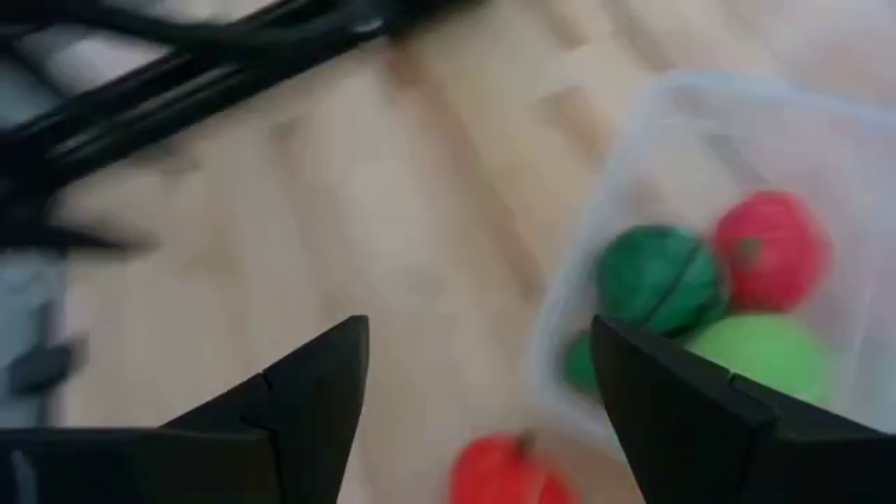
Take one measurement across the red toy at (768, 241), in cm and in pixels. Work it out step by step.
Real size ≈ 5.9 cm
Endpoints: (752, 194), (792, 307)
Size in pixels = sqrt((792 - 752)^2 + (307 - 194)^2) = 120 px
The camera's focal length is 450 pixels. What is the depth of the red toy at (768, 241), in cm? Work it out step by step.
Distance = focal length * real size / size in pixels = 450 * 5.9 / 120 = 22.1 cm
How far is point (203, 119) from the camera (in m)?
0.40
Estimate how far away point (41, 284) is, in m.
0.36
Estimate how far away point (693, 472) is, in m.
0.07
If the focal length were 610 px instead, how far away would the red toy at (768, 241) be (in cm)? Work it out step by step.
Distance = focal length * real size / size in pixels = 610 * 5.9 / 120 = 30.0 cm
